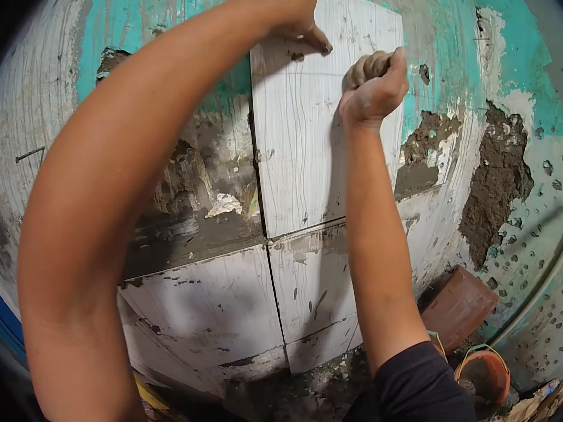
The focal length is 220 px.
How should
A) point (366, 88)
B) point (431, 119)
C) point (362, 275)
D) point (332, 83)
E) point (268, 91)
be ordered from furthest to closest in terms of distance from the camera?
point (431, 119) → point (362, 275) → point (332, 83) → point (268, 91) → point (366, 88)

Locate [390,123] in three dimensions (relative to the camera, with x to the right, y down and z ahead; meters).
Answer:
(0.170, -0.141, 0.294)

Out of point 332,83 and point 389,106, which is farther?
point 332,83

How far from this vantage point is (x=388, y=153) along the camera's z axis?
12.66 inches

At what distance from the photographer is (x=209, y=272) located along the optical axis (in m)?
0.297

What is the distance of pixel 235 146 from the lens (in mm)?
248

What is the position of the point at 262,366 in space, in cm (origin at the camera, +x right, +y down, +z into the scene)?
(-7.2, 50.7, 57.5)

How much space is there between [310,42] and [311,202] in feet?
0.708

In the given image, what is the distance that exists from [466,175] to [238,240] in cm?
75.1

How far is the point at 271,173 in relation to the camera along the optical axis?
26.3 cm

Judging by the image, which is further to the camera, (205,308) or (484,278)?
(484,278)

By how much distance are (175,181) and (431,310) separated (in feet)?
3.410

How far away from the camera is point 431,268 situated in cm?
76.7

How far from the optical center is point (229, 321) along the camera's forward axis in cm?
36.3

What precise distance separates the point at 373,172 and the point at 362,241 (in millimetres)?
85

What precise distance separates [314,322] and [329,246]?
241mm

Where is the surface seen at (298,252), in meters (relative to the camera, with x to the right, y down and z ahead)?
(0.027, 0.067, 0.345)

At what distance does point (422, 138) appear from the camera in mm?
369

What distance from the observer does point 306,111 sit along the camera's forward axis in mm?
242

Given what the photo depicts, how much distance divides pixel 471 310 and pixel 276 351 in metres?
0.769

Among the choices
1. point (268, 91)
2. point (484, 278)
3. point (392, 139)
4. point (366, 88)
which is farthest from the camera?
point (484, 278)

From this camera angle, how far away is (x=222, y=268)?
30.1 centimetres

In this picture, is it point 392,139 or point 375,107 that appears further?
point 392,139
